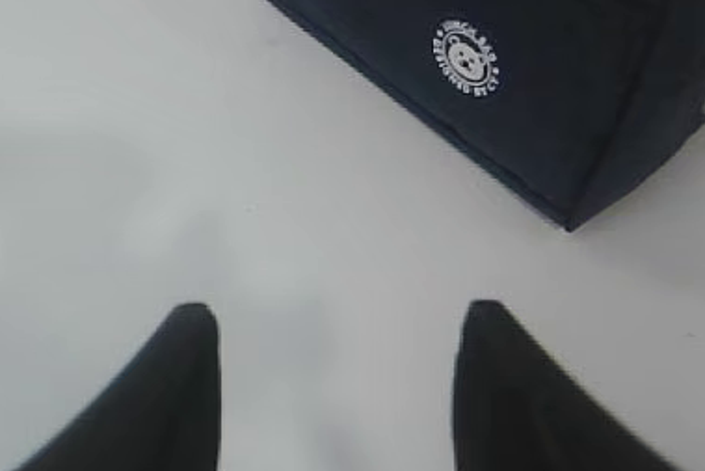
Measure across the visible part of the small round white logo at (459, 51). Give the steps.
True size ≈ 3.3 cm
Edges: (437, 29), (495, 87)
Size in the image = √((495 − 437)² + (87 − 29)²) = 82 px
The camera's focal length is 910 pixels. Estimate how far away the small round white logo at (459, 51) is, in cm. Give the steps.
Distance = focal length × true size ÷ size in the image = 910 × 3.3 ÷ 82 = 36.6 cm
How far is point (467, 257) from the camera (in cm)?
40.0
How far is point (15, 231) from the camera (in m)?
0.42
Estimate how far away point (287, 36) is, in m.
0.49
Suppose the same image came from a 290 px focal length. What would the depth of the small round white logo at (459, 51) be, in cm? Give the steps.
Distance = focal length × true size ÷ size in the image = 290 × 3.3 ÷ 82 = 11.7 cm
